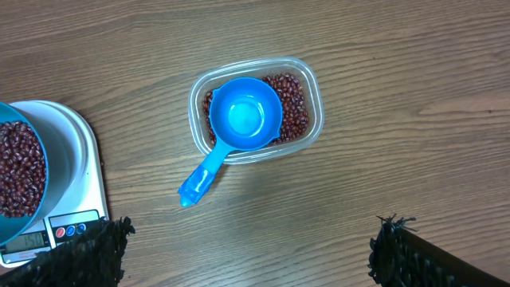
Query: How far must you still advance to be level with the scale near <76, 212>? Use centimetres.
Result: 20.8
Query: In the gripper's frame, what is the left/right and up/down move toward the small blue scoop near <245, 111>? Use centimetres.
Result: left by 1.2; down by 3.2
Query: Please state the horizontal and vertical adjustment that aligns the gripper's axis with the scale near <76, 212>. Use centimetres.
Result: left by 24.4; down by 16.4
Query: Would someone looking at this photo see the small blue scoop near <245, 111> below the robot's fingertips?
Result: no
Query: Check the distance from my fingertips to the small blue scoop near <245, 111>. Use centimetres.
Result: 25.2
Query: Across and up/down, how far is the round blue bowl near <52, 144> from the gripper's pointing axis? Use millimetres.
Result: left by 229; down by 52
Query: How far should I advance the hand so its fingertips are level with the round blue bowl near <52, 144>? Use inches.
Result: 7.5
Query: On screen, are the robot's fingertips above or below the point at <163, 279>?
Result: above
